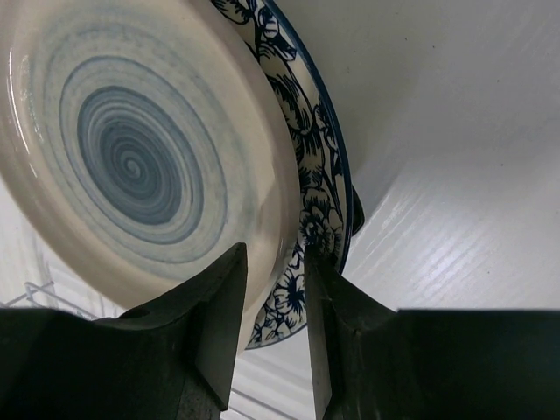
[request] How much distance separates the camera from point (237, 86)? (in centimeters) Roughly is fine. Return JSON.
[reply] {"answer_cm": 12}
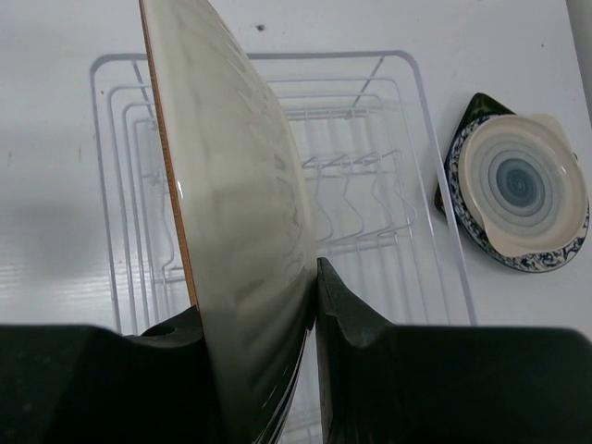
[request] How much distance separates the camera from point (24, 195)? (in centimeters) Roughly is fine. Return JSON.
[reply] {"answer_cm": 36}
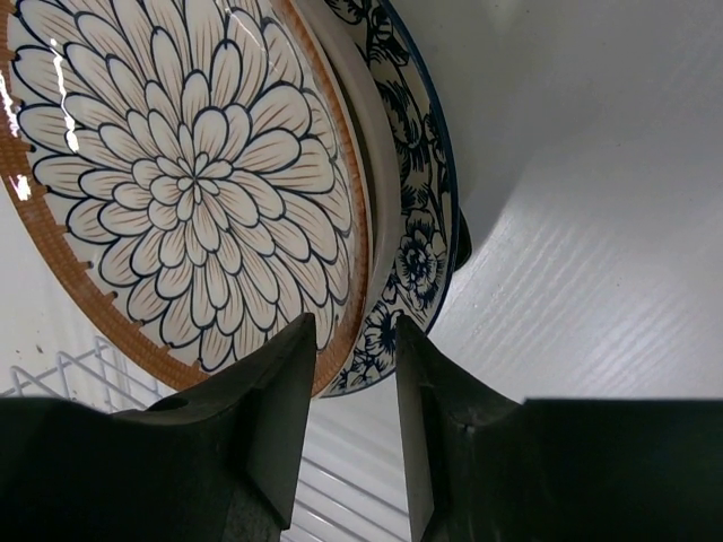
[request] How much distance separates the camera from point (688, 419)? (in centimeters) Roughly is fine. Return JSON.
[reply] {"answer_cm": 3}
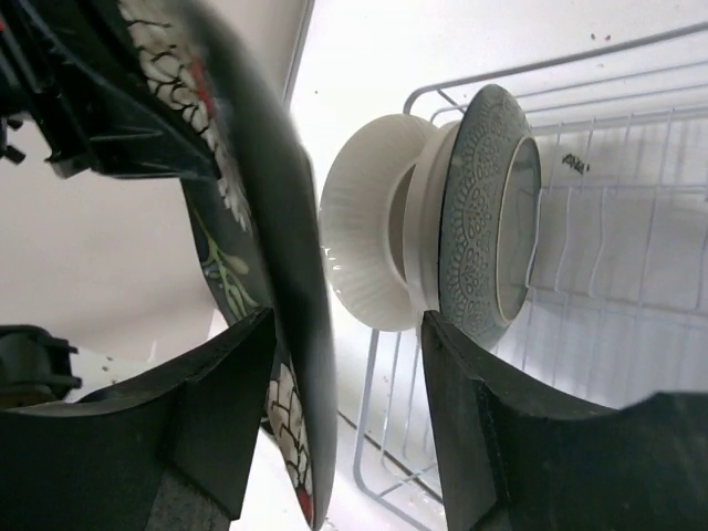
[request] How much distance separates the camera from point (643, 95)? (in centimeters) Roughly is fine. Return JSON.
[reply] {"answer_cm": 38}
